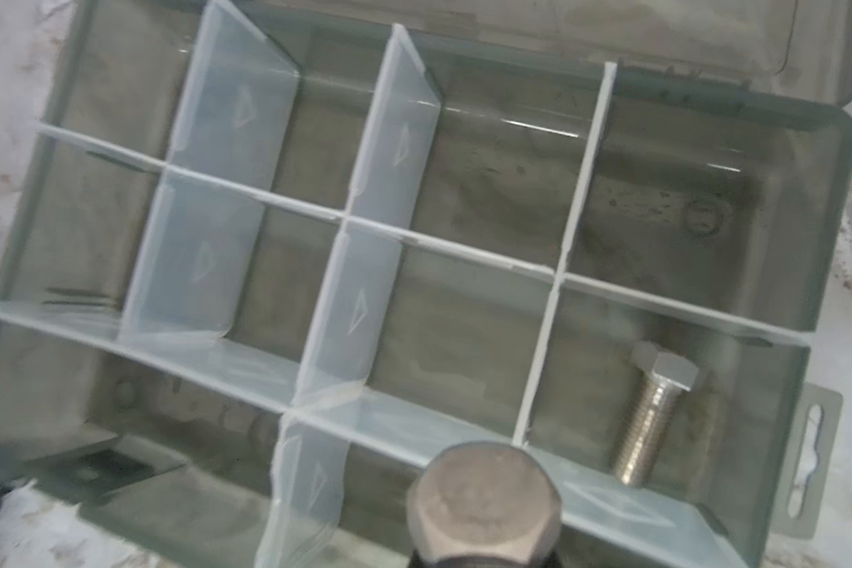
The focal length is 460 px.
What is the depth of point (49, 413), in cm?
21.7
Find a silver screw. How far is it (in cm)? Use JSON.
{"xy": [670, 372], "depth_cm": 16.1}
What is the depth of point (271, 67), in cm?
20.1
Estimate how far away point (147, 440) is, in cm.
22.3
